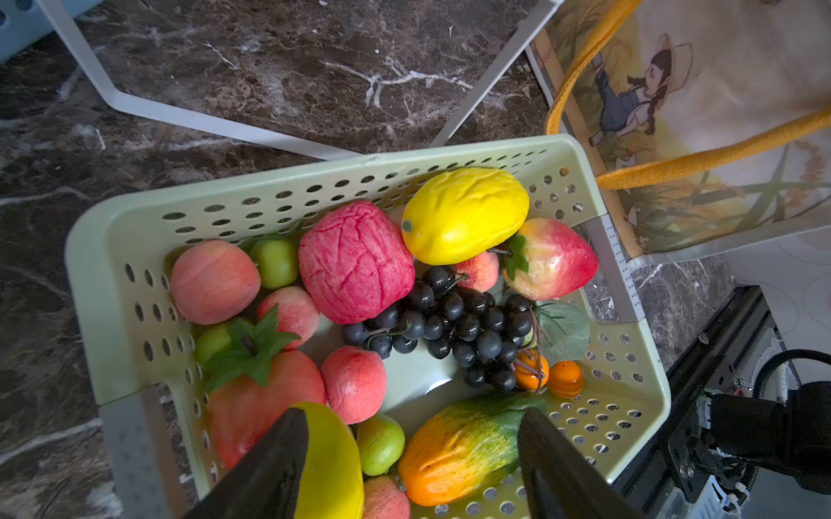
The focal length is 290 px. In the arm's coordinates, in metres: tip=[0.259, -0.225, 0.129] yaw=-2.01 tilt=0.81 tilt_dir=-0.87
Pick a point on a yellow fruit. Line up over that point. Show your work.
Yellow fruit: at (332, 459)
Where the gripper would land: (353, 392)
Offset right in the image ~ -0.019 m
Offset up in the image ~ -0.014 m
Image right, in the arm's axes = (cos(yaw), sin(yaw)) = (cos(-2.01), sin(-2.01)) = (-0.425, -0.905)
Image up, in the arm's axes = (-sin(yaw), cos(yaw)) = (0.905, -0.425)
Move = offset right * image right + offset up * image up = -0.019 * (-0.425, -0.905) + (-0.014) * (0.905, -0.425) = (-0.005, 0.023) m
Target = tip + move = (0.259, -0.225) + (-0.005, 0.023) = (0.254, -0.202) m
Length of the move = sqrt((-0.005)**2 + 0.023**2) = 0.024 m
Lined up before moving (within 0.02 m)? 0.024 >= 0.02, so no
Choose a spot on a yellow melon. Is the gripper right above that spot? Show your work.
Yellow melon: at (465, 215)
Where the gripper would land: (353, 392)
Offset right in the image ~ 0.044 m
Offset up in the image ~ 0.085 m
Image right, in the arm's axes = (cos(yaw), sin(yaw)) = (cos(-2.01), sin(-2.01)) = (-0.425, -0.905)
Image up, in the arm's axes = (-sin(yaw), cos(yaw)) = (0.905, -0.425)
Move = offset right * image right + offset up * image up = 0.044 * (-0.425, -0.905) + 0.085 * (0.905, -0.425) = (0.058, -0.076) m
Target = tip + move = (0.259, -0.225) + (0.058, -0.076) = (0.317, -0.301) m
Length of the move = sqrt(0.058**2 + (-0.076)**2) = 0.096 m
Lined up (within 0.02 m)? 0.096 >= 0.02, so no
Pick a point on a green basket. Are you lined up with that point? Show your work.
Green basket: at (113, 251)
Where the gripper would land: (353, 392)
Offset right in the image ~ -0.098 m
Offset up in the image ~ 0.056 m
Image right, in the arm's axes = (cos(yaw), sin(yaw)) = (cos(-2.01), sin(-2.01)) = (-0.425, -0.905)
Image up, in the arm's axes = (-sin(yaw), cos(yaw)) = (0.905, -0.425)
Move = offset right * image right + offset up * image up = -0.098 * (-0.425, -0.905) + 0.056 * (0.905, -0.425) = (0.092, 0.065) m
Target = tip + move = (0.259, -0.225) + (0.092, 0.065) = (0.351, -0.160) m
Length of the move = sqrt(0.092**2 + 0.065**2) = 0.113 m
Lined up (within 0.02 m)? 0.113 >= 0.02, so no
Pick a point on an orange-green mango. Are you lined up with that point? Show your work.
Orange-green mango: at (459, 444)
Where the gripper would land: (353, 392)
Offset right in the image ~ 0.068 m
Offset up in the image ~ -0.033 m
Image right, in the arm's axes = (cos(yaw), sin(yaw)) = (cos(-2.01), sin(-2.01)) = (-0.425, -0.905)
Image up, in the arm's axes = (-sin(yaw), cos(yaw)) = (0.905, -0.425)
Move = offset right * image right + offset up * image up = 0.068 * (-0.425, -0.905) + (-0.033) * (0.905, -0.425) = (-0.059, -0.048) m
Target = tip + move = (0.259, -0.225) + (-0.059, -0.048) = (0.200, -0.273) m
Length of the move = sqrt((-0.059)**2 + (-0.048)**2) = 0.076 m
Lined up (within 0.02 m)? 0.076 >= 0.02, so no
